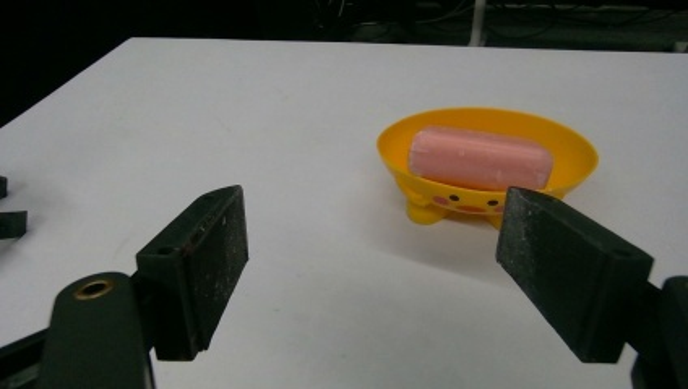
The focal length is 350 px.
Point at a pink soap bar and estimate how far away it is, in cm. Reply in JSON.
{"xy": [466, 158], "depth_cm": 19.4}
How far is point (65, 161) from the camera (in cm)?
38.8
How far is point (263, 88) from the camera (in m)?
0.409
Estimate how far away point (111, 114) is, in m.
0.433
